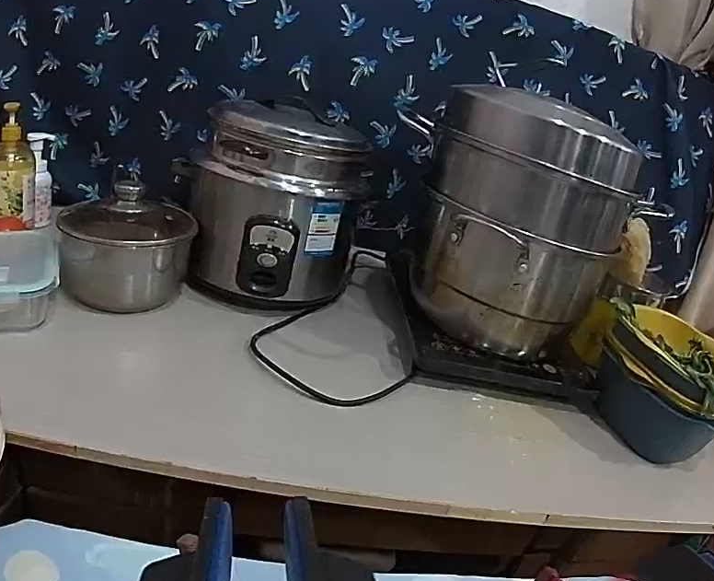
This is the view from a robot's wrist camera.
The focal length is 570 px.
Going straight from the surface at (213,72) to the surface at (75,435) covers 66.4 centimetres.
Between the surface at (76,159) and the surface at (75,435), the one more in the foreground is the surface at (75,435).
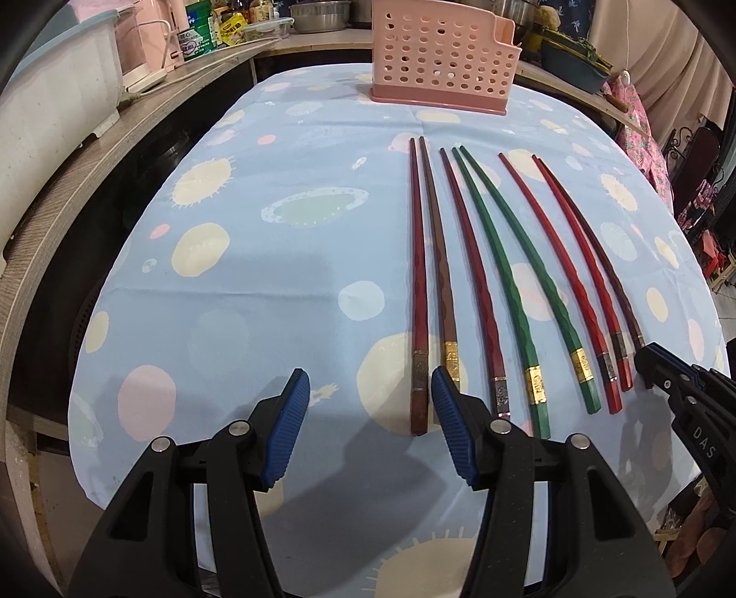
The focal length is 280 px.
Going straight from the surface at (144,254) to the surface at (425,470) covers 23.7 centimetres.
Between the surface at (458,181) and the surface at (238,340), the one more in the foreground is the surface at (238,340).
